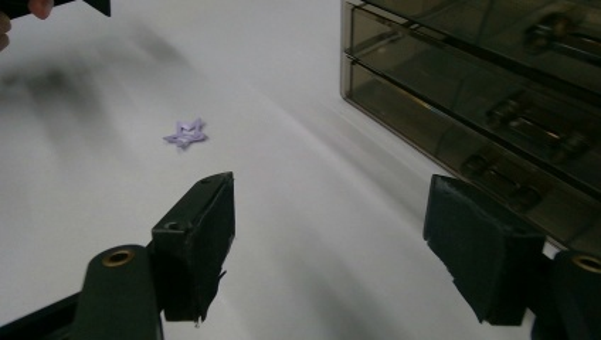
> depth check: the surface at 508,155 beyond the surface at 38,143? Yes or no?
No
> depth check: the surface at 352,94 beyond the surface at 461,78? Yes or no?
Yes
> depth check: the surface at 520,163 beyond the surface at 586,136? Yes or no?
Yes
